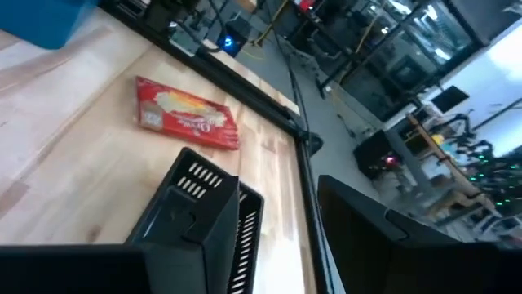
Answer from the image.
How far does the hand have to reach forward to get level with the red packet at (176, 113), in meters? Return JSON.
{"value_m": 0.271}
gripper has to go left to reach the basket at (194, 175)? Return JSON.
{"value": true}
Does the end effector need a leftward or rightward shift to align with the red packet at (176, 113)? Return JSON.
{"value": "left"}
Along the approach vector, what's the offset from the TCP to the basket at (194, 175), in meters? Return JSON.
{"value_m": 0.174}
